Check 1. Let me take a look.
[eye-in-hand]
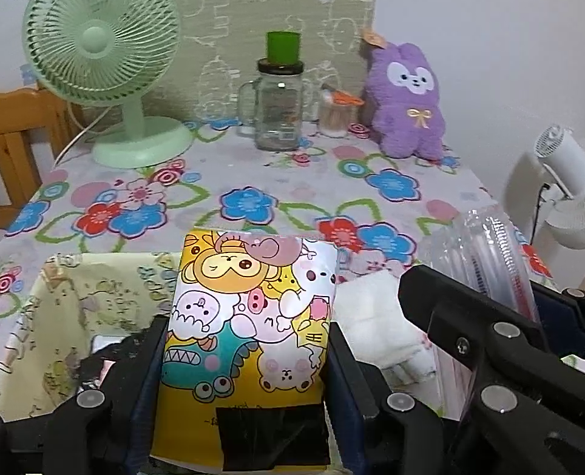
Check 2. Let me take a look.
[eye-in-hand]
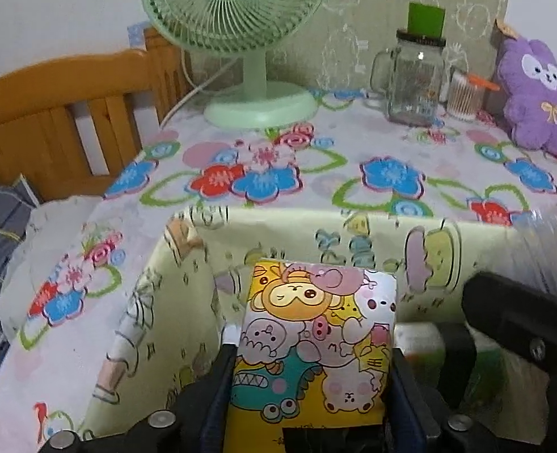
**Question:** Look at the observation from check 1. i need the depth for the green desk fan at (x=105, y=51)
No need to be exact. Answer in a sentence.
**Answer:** The z-distance from the camera to the green desk fan at (x=105, y=51) is 37 cm.

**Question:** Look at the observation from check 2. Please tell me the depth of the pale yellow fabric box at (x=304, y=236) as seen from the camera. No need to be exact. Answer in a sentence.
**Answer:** The estimated depth of the pale yellow fabric box at (x=304, y=236) from the camera is 16 cm.

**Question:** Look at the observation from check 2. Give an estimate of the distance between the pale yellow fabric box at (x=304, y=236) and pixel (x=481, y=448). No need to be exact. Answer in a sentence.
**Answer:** distance from the pale yellow fabric box at (x=304, y=236) to pixel (x=481, y=448) is roughly 12 cm

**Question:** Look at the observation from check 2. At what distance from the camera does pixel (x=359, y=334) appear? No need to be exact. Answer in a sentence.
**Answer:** Pixel (x=359, y=334) has a depth from the camera of 10 cm.

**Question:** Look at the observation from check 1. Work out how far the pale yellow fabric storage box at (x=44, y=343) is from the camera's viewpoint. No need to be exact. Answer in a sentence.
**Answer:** The distance from the camera to the pale yellow fabric storage box at (x=44, y=343) is 20 cm.

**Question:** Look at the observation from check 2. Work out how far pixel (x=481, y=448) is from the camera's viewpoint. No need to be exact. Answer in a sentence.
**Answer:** Looking through the camera, pixel (x=481, y=448) is about 5 cm away.

